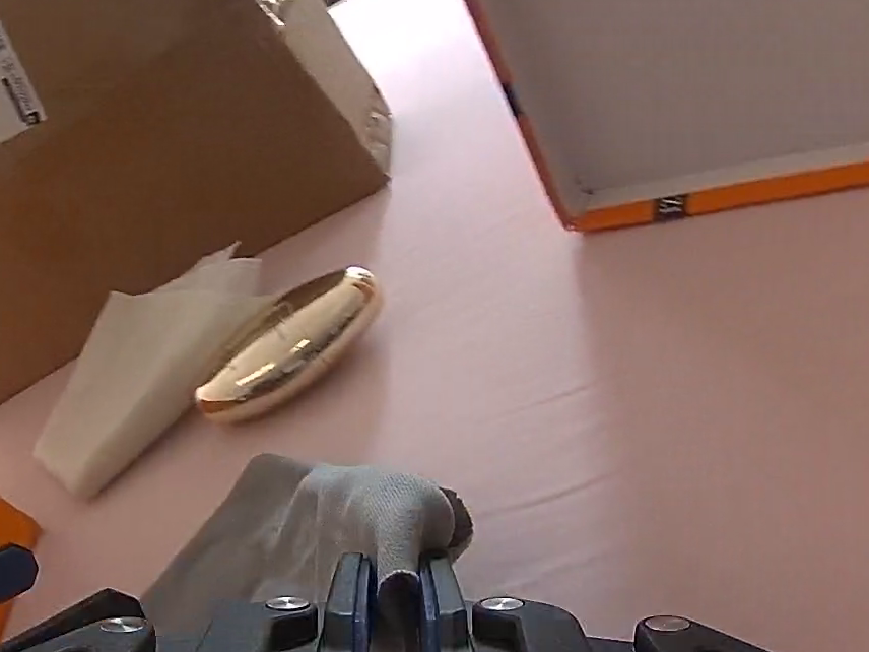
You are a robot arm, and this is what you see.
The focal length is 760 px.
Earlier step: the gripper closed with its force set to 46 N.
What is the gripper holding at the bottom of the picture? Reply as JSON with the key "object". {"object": "grey cloth"}
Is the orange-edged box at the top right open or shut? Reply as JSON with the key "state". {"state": "open"}
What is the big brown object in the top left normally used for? Packing and shipping things
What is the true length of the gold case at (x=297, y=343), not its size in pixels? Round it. 10 centimetres
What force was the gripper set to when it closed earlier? The gripper's force was set to 46 N.
